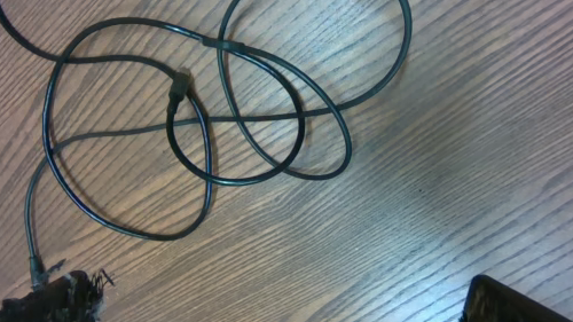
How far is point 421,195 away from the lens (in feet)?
0.893

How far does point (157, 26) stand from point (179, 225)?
0.162 metres

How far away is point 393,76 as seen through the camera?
0.256 m

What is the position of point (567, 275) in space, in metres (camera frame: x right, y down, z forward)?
(0.200, 0.082, 0.263)

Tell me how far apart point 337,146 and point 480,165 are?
10.1cm

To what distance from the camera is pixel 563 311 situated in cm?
27.0

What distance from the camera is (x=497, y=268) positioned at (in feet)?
0.895

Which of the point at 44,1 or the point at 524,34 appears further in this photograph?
the point at 44,1

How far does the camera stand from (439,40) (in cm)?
24.6

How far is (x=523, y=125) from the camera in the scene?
24.7 centimetres

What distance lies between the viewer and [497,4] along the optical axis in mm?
234

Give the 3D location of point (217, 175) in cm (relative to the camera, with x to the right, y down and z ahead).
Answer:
(-5.6, 1.2, 30.3)

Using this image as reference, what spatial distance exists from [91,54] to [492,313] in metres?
0.324

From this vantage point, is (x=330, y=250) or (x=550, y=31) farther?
(x=330, y=250)

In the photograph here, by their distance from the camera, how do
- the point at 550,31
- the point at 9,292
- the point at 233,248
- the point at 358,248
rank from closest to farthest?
the point at 550,31 → the point at 358,248 → the point at 233,248 → the point at 9,292

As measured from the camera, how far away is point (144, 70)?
0.969ft

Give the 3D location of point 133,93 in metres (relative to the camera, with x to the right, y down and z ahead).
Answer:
(-0.125, -0.055, 0.302)

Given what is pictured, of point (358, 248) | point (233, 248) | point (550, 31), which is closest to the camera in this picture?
point (550, 31)

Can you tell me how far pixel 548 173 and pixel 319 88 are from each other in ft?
0.547

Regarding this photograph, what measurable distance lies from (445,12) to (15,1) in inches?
13.31

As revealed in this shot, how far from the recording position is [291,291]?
313mm

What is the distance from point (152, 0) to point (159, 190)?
153 millimetres
